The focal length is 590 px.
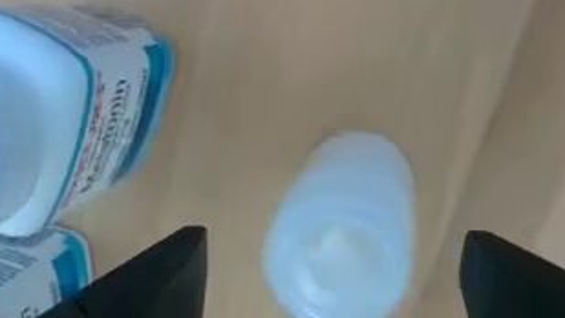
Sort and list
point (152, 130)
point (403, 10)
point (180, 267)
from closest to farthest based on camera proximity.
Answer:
point (180, 267), point (403, 10), point (152, 130)

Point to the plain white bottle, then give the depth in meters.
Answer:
(337, 233), 0.137 meters

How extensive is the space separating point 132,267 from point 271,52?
0.11 metres

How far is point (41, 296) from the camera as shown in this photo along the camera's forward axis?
187mm

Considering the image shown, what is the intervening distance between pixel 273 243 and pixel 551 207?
0.13m

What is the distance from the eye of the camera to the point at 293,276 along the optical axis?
5.36 inches

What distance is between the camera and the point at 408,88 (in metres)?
0.18

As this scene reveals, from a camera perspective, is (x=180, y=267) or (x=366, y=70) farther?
(x=366, y=70)

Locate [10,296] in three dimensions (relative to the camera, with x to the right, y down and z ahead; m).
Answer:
(-0.080, 0.041, 0.174)

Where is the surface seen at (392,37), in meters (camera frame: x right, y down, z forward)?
(0.033, -0.037, 0.178)

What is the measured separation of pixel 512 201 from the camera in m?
0.23

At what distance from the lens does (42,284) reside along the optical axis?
0.19 meters

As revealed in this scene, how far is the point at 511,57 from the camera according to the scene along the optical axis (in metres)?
0.21

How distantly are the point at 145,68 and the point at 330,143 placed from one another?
61 millimetres

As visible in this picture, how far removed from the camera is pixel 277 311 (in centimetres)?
20.6

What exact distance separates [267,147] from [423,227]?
56mm

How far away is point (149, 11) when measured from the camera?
19.3 cm

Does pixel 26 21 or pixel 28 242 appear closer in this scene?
pixel 26 21
